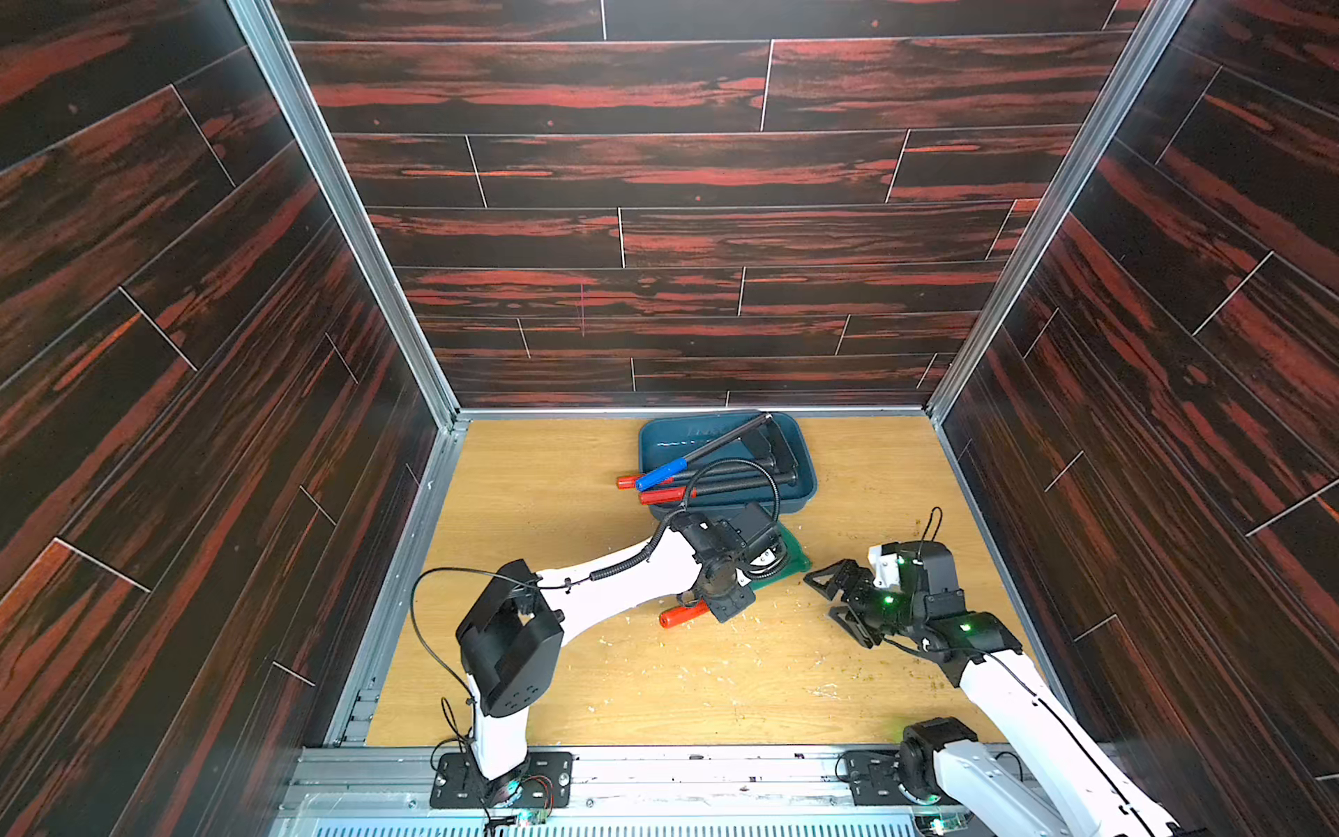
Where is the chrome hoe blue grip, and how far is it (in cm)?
(664, 473), 97.8 cm
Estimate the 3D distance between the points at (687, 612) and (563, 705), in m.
0.269
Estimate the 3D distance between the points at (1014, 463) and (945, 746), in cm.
58.5
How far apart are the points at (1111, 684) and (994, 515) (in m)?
0.357
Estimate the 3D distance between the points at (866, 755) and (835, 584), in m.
0.272
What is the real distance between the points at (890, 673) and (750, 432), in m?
0.519
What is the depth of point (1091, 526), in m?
0.804
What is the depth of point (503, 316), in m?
1.043
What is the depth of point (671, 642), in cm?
88.6
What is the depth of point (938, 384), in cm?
121.6
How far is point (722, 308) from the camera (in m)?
1.030
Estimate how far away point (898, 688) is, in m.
0.839
